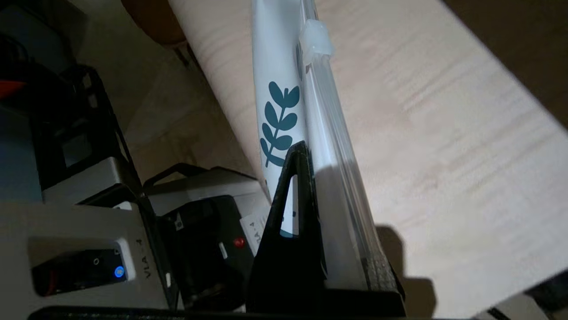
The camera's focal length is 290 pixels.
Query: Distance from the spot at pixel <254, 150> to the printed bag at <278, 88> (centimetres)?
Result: 13.2
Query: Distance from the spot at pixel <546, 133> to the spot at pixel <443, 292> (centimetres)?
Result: 13.2
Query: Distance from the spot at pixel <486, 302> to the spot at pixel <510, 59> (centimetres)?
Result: 17.5
